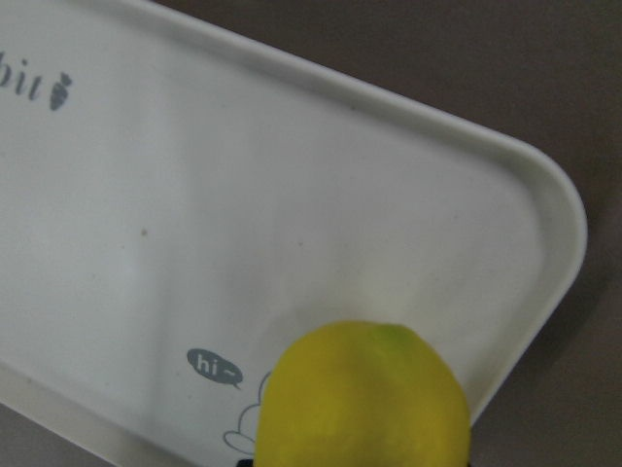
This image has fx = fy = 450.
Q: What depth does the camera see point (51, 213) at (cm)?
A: about 20.2 cm
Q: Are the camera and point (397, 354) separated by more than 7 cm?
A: yes
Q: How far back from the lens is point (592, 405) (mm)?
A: about 165 mm
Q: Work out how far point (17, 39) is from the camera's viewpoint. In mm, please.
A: about 174 mm
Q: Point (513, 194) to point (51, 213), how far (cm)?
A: about 19.1 cm
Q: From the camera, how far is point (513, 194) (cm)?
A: about 14.5 cm
